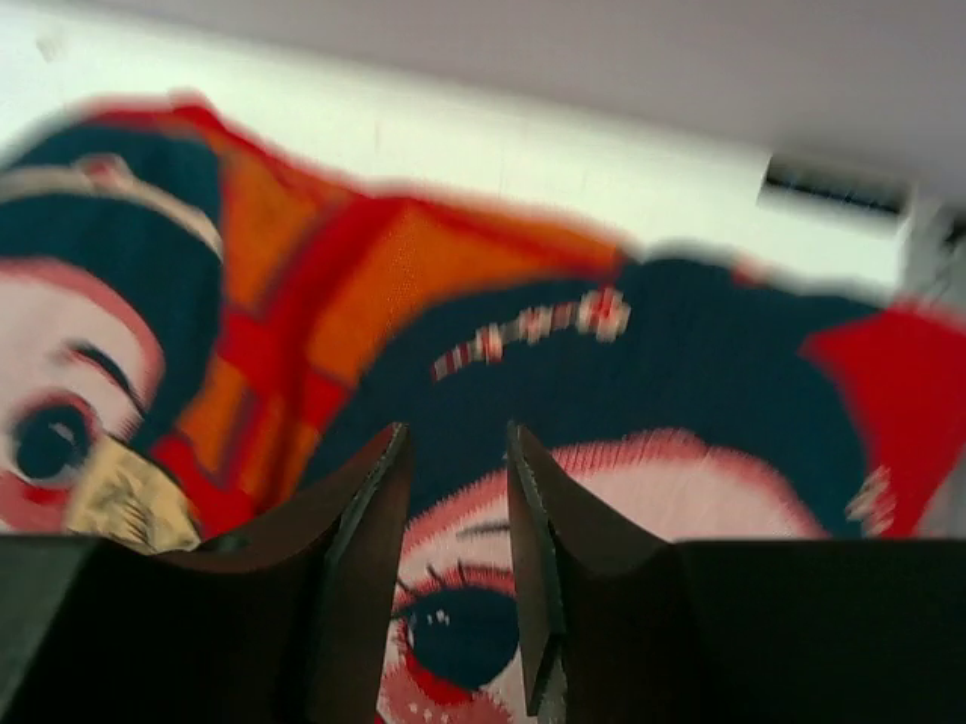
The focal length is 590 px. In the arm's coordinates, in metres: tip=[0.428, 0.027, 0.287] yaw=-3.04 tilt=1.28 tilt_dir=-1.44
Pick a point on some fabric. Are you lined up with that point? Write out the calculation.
Fabric: at (679, 377)
Spot straight below the gripper: (486, 499)
Error right in the picture ≈ 0.082 m
Error up in the picture ≈ 0.051 m
Picture right, in the arm's axes = (cos(yaw), sin(yaw)) = (cos(-3.04), sin(-3.04)) = (-0.995, -0.101)
Picture up, in the arm's axes = (-sin(yaw), cos(yaw)) = (0.101, -0.995)
Move = error right × picture right + error up × picture up = 0.082 × (-0.995, -0.101) + 0.051 × (0.101, -0.995) = (-0.076, -0.059) m
Target = tip + move = (0.428, 0.027) + (-0.076, -0.059) = (0.352, -0.032) m
Length of the move = √((-0.076)² + (-0.059)²) = 0.096 m
Lined up (within 0.02 m)? 0.096 ≥ 0.02, so no
